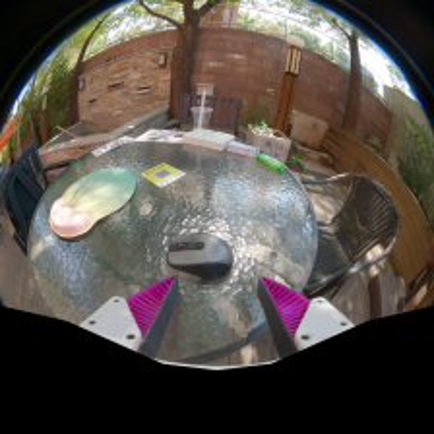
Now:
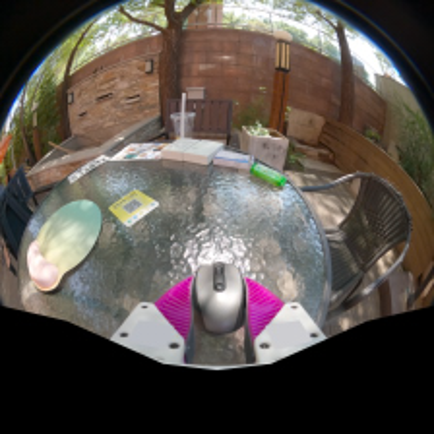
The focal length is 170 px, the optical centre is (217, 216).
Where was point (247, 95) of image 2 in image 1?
[254, 96]
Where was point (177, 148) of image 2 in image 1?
[196, 135]
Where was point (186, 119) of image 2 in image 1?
[204, 112]
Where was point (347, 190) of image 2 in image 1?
[344, 194]
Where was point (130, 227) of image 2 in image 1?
[162, 188]
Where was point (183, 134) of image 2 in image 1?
[200, 125]
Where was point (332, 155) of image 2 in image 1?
[332, 160]
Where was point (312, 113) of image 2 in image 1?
[317, 118]
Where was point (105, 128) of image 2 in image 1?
[114, 116]
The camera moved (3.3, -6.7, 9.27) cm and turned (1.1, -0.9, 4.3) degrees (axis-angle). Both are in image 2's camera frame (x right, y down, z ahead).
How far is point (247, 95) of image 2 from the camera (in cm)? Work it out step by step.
Same point in image 1: (254, 96)
Lens distortion: too large to triangulate
Depth by eye ≈ 259.3 cm
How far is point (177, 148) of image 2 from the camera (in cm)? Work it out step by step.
Same point in image 1: (196, 135)
Lens distortion: too large to triangulate
Depth by eye ≈ 46.2 cm
